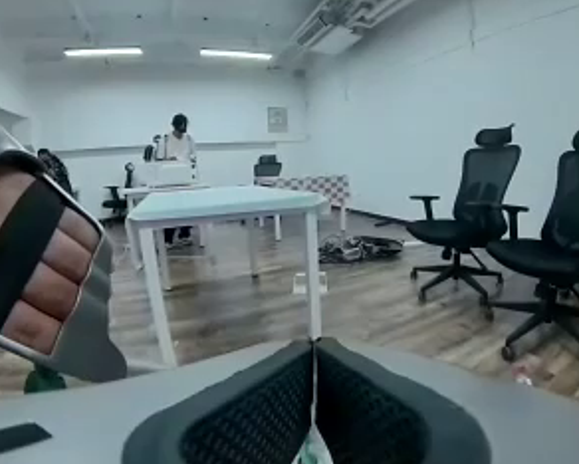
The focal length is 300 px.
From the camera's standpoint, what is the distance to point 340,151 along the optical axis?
521.8 cm

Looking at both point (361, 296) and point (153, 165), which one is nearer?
point (361, 296)

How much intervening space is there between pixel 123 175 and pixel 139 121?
103.0 centimetres

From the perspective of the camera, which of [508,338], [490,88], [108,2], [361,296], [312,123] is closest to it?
[508,338]

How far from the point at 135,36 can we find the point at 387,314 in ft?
17.891

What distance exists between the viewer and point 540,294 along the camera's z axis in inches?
45.89

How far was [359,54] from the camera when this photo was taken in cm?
422.3

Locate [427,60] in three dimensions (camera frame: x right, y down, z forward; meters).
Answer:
(1.680, -2.081, 3.053)

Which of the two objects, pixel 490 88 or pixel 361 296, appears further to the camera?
pixel 490 88

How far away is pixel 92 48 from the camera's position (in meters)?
3.622

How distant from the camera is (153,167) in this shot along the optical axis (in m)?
2.828

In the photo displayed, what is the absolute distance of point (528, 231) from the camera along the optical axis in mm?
2315

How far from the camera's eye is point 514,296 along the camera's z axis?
1.652 metres

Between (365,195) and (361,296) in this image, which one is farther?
(365,195)

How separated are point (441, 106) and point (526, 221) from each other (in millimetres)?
1628

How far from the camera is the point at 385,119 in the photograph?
3.979 meters

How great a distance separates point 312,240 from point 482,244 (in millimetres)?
1153

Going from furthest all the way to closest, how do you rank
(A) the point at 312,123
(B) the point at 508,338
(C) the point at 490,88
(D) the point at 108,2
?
(A) the point at 312,123
(D) the point at 108,2
(C) the point at 490,88
(B) the point at 508,338

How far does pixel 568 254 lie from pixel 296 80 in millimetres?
6004

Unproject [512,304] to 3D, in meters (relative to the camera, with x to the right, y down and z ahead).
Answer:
(1.182, 0.423, 1.361)

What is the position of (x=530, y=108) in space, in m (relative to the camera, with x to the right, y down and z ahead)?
(2.164, -1.065, 2.047)

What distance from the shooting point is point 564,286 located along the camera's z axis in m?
1.132

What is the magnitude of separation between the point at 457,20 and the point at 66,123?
20.655 ft
